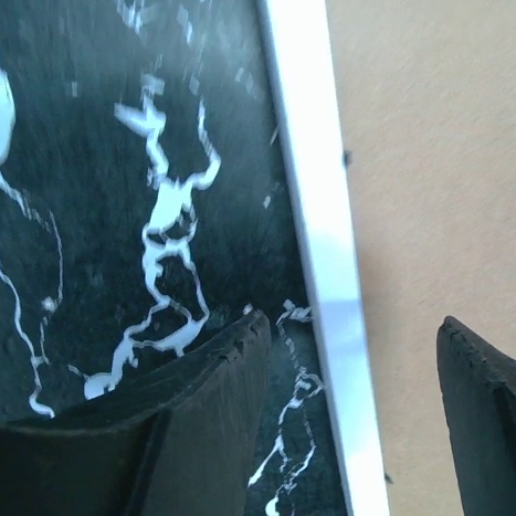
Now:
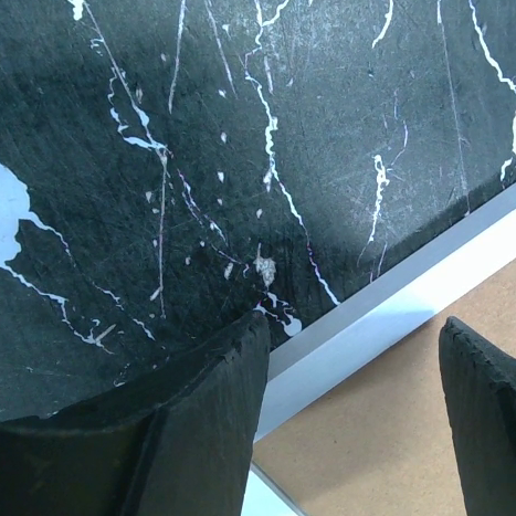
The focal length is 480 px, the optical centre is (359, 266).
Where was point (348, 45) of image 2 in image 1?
out of view
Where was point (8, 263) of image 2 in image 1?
out of view
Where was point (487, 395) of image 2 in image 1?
on the gripper
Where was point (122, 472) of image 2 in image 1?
on the gripper
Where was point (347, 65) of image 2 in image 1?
out of view
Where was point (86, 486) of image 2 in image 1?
on the gripper
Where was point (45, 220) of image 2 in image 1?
out of view
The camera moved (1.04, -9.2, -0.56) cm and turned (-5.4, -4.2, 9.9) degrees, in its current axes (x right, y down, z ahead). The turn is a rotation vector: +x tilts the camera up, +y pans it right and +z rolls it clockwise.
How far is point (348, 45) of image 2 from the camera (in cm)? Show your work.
Same point in image 1: out of view, so can't triangulate
Depth ≈ 13.1 cm
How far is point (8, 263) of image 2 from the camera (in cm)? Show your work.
Same point in image 1: out of view, so can't triangulate
Depth ≈ 12.2 cm
